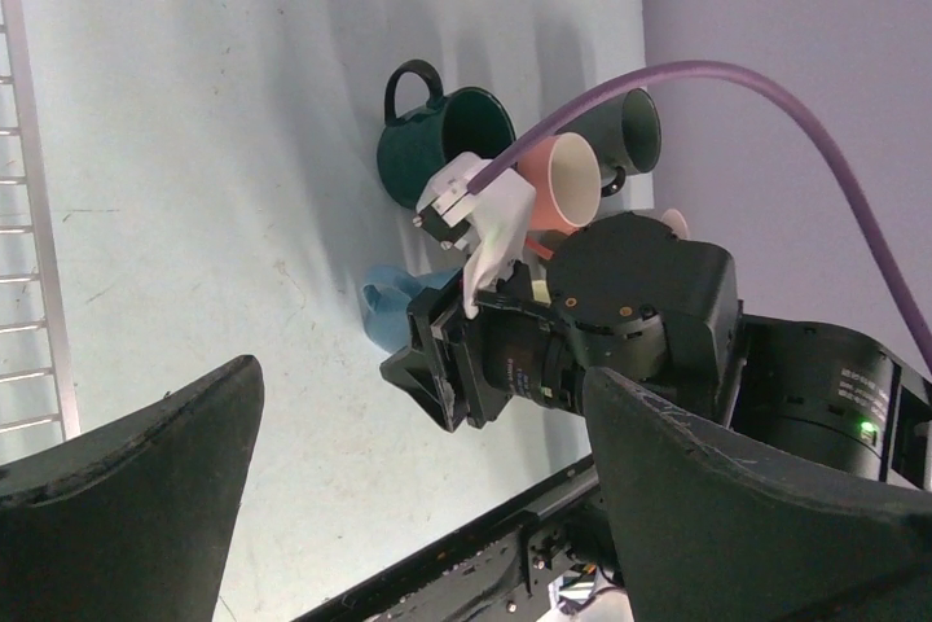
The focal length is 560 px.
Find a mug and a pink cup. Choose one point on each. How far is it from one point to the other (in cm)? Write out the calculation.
Mug: pixel (458, 123), depth ≈ 45.9 cm
Pink cup: pixel (558, 165), depth ≈ 49.7 cm
Difference across the image ≈ 9.5 cm
Depth difference = 49.7 − 45.9 = 3.8 cm
Distance = √(difference across the image² + depth difference²) = √(9.5² + 3.8²) = 10.2 cm
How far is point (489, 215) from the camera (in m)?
0.282
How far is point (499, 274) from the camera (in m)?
0.309
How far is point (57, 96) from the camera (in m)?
0.315
